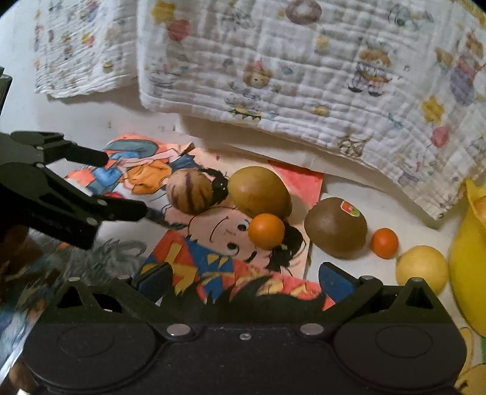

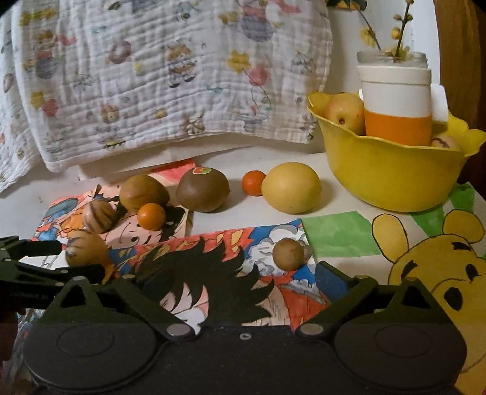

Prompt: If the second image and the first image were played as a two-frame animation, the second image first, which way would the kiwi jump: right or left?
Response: right

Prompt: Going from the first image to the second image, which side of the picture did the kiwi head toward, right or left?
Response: left

